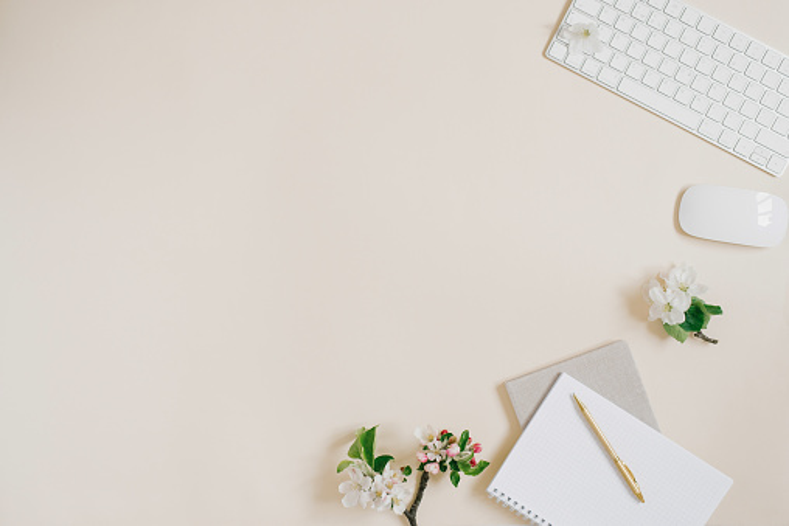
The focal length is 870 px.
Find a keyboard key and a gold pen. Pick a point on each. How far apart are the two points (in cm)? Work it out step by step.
Keyboard key: pixel (660, 103), depth ~ 92.2 cm
Gold pen: pixel (611, 452), depth ~ 90.9 cm
Gap across the image ~ 37.0 cm
Depth gap = 92.2 - 90.9 = 1.3 cm
Straight-line distance = sqrt(gap across the image**2 + depth gap**2) = sqrt(37.0**2 + 1.3**2) = 37.0 cm
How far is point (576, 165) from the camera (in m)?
0.932
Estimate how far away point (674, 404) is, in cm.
93.2
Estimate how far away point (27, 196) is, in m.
0.931
